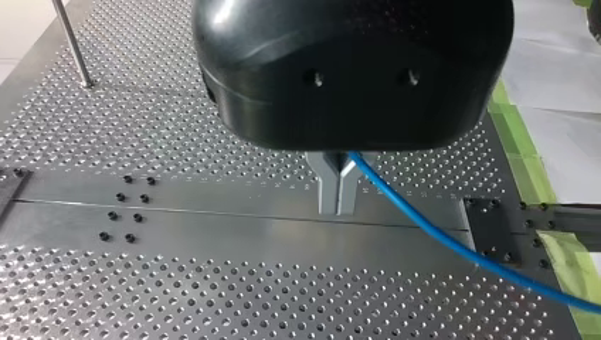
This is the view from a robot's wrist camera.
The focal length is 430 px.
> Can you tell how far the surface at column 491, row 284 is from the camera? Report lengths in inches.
19.8 in.
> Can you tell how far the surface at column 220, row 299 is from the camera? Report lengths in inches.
18.5 in.
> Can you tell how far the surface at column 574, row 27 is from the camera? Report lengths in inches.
36.8 in.
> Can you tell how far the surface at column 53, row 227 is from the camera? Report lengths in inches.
20.3 in.
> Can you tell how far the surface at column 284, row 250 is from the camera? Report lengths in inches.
20.3 in.
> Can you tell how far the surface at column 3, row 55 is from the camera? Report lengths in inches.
69.1 in.
